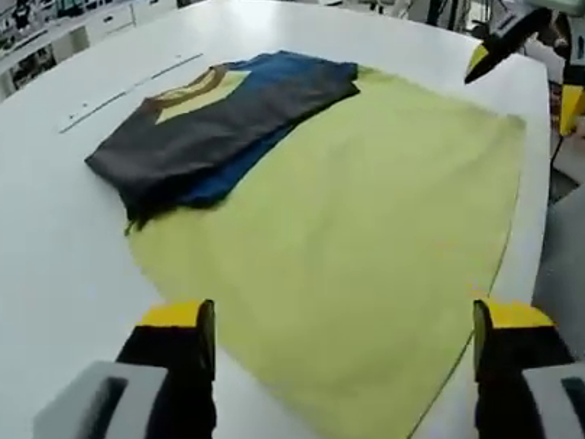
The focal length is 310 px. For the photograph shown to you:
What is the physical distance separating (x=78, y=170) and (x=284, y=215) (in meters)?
0.258

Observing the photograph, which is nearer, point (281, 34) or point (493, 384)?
point (493, 384)

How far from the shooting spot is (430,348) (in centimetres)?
15.4

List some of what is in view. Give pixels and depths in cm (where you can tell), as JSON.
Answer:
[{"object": "white table", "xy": [10, 255]}, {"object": "garment", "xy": [219, 125], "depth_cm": 30.6}, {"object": "shirt", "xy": [362, 248], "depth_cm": 20.3}]

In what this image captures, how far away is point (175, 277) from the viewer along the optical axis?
199 millimetres

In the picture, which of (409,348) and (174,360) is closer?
(174,360)

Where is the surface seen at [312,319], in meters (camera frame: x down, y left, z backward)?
(0.059, -0.010, -0.175)

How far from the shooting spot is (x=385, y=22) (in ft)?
1.887

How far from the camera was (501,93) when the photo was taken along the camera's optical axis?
337mm

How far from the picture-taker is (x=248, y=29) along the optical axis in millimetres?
575

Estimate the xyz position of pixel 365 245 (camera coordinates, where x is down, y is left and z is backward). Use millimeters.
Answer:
(18, -49, -205)

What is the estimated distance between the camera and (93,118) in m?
0.372

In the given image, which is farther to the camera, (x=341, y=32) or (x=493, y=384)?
(x=341, y=32)

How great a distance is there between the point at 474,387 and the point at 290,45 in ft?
1.775

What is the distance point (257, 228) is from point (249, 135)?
0.111 meters

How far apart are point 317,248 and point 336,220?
0.090 ft

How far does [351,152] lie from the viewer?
0.883 ft

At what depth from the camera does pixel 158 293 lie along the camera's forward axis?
0.192 meters
